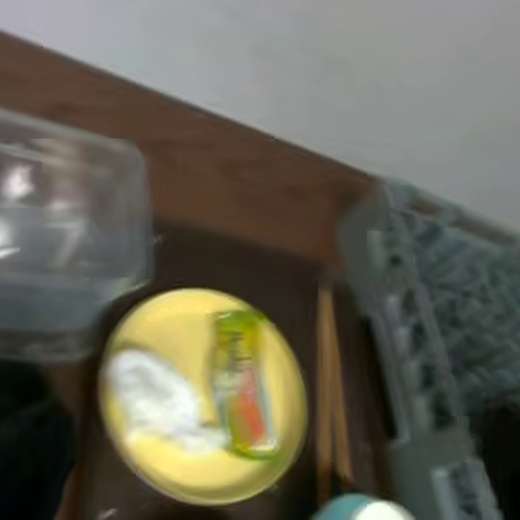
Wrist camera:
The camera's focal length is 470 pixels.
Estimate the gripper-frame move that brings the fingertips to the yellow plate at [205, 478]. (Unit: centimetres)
Left by 5.7 cm, down by 25.0 cm, forward by 18.9 cm.
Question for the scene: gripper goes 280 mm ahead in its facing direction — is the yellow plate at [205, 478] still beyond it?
No.
